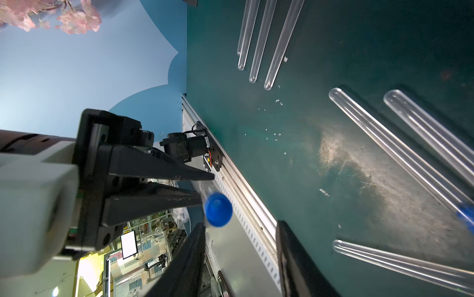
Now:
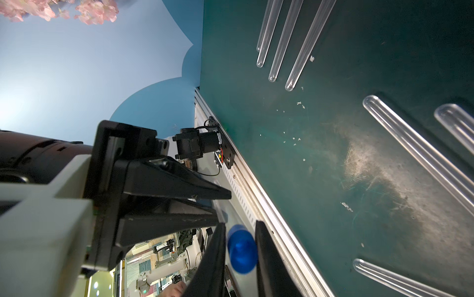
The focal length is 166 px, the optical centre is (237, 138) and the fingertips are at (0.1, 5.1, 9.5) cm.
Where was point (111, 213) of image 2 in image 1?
[97, 194]
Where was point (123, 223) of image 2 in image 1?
[109, 203]
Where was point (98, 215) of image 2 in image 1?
[84, 198]
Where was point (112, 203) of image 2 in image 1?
[97, 184]
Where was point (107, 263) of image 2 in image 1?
[94, 243]
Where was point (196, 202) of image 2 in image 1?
[182, 188]
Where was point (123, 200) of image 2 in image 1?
[108, 182]
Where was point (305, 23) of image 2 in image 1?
[277, 27]
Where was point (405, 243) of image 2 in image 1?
[373, 218]
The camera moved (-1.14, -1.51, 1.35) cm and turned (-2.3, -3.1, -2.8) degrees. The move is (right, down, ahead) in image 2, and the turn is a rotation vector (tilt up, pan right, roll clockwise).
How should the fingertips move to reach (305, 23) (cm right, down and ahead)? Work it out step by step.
In image 1: (277, 27)
Lens distortion: small
Corrected for the turn = (277, 27) rotated by (2.3, 3.1, 2.8) degrees = (294, 18)
Disparity in x = 294 − 305 = -11 px
Pixels from centre = 294 − 237 = 57 px
Depth = (focal length × move right − pixels from centre × move ahead) / disparity = (166 × (-1.14) − 57 × 1.35) / (-11) = (-189.24 − 76.95) / (-11) = -266.19 / (-11) = 24.2 cm
Right of the camera ≈ 9.9 cm
Down from the camera ≈ -15.6 cm
Offset = (right, down, depth) − fingertips = (9.9, -15.6, 24.2) − (0.1, 5.1, 9.5) = (9.8, -20.7, 14.7) cm
Would the fingertips close on that exact spot? no
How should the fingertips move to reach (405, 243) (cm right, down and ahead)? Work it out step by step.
In image 1: (373, 218)
Lens distortion: small
Corrected for the turn = (373, 218) rotated by (2.3, 3.1, 2.8) degrees = (382, 220)
Disparity in x = 382 − 405 = -23 px
Pixels from centre = 382 − 237 = 145 px
Depth = (focal length × move right − pixels from centre × move ahead) / disparity = (166 × (-1.14) − 145 × 1.35) / (-23) = (-189.24 − 195.75) / (-23) = -384.99 / (-23) = 16.7 cm
Right of the camera ≈ 16.9 cm
Down from the camera ≈ 9.9 cm
Offset = (right, down, depth) − fingertips = (16.9, 9.9, 16.7) − (0.1, 5.1, 9.5) = (16.8, 4.8, 7.2) cm
Would the fingertips close on that exact spot? no
